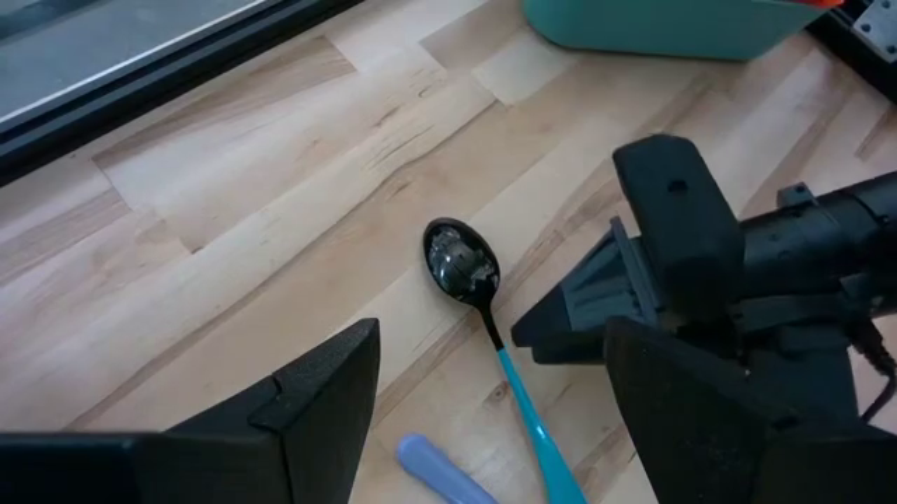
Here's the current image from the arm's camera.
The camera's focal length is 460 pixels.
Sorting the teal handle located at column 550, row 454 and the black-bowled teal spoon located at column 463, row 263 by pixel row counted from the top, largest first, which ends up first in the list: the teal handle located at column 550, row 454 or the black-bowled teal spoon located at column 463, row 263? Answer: The teal handle
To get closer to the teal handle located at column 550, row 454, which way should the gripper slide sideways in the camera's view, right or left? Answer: Right
